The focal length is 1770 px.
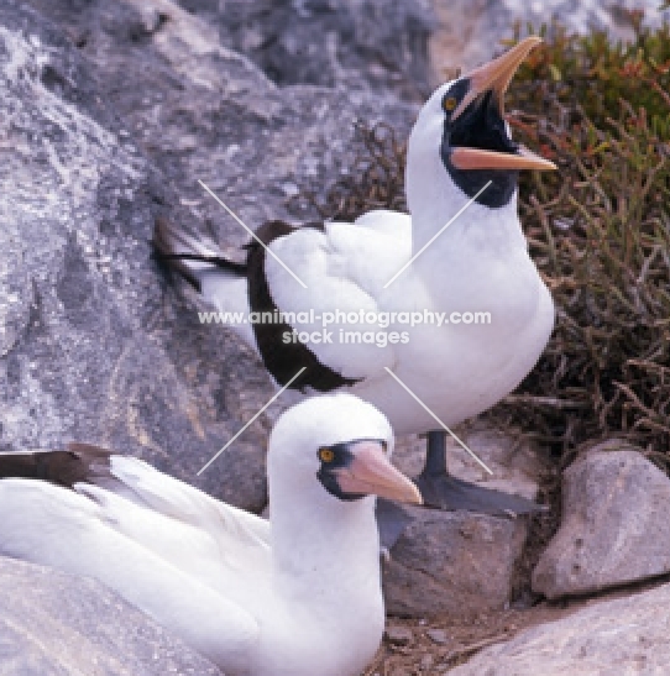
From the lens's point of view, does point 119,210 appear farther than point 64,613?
Yes

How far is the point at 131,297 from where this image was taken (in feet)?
18.2

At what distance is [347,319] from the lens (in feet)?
16.5

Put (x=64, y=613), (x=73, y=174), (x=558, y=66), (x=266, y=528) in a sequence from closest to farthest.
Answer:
1. (x=64, y=613)
2. (x=266, y=528)
3. (x=73, y=174)
4. (x=558, y=66)

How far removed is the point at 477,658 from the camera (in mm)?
4508

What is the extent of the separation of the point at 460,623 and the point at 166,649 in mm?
1289

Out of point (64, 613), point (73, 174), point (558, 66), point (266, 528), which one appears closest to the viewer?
point (64, 613)

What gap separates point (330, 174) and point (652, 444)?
1.74 meters

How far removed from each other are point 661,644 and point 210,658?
1.06m

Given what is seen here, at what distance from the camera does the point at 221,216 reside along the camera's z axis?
6269 millimetres

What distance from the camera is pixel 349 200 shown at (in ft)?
21.0

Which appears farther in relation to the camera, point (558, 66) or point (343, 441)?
point (558, 66)

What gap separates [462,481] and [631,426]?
1.92 ft

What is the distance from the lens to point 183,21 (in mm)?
7010

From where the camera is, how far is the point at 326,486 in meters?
4.36

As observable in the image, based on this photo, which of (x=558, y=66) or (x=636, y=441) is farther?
(x=558, y=66)

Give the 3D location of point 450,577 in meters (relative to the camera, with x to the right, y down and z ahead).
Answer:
(0.33, 0.69, 5.12)

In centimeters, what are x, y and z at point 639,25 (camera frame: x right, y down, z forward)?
(122, -126, 711)

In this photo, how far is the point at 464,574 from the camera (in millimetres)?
5124

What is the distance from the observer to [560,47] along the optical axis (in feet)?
22.5

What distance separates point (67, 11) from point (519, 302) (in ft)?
8.88

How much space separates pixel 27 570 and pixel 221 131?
2.84m

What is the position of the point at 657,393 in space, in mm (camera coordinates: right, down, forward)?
(969, 167, 5326)
